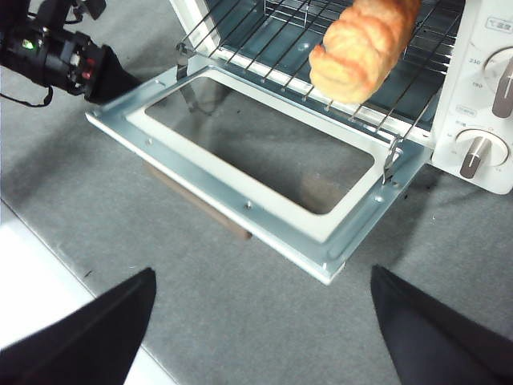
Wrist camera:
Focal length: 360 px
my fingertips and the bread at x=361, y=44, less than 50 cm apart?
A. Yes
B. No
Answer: A. Yes
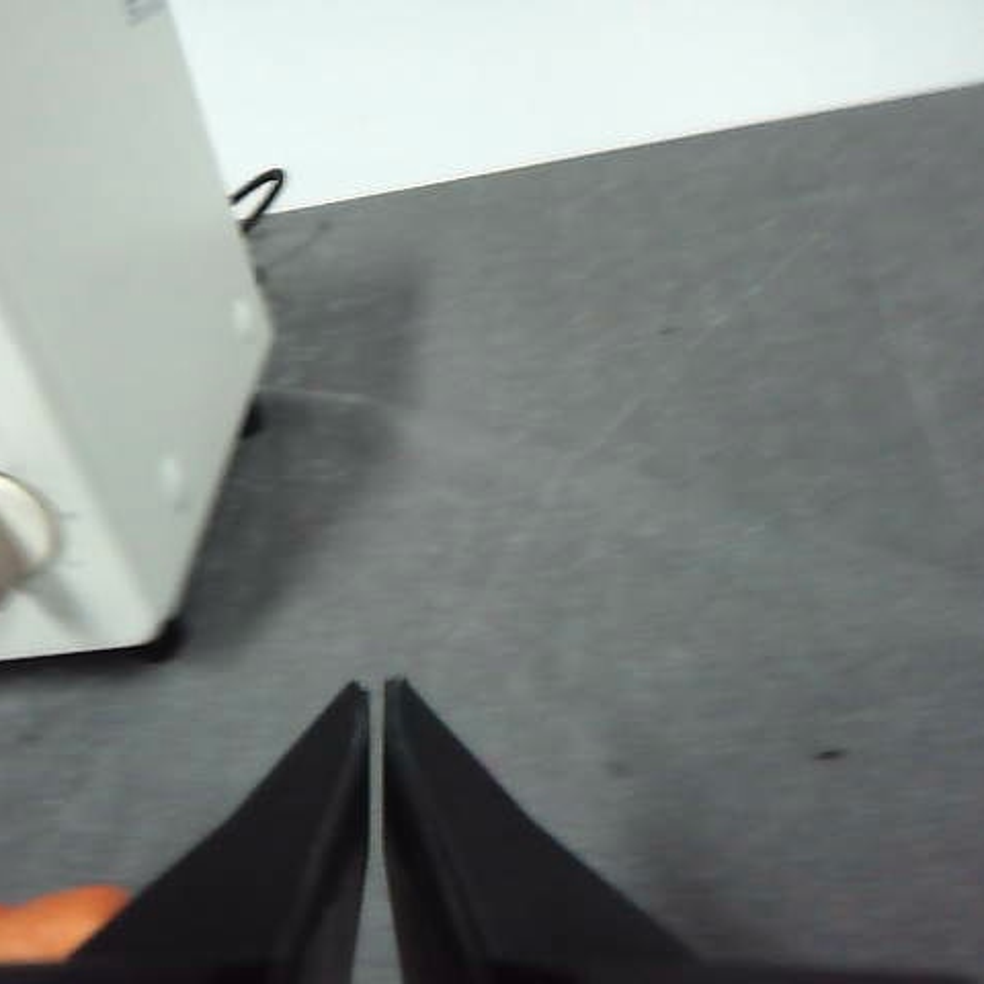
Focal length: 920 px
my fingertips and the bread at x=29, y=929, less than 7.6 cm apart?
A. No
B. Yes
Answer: A. No
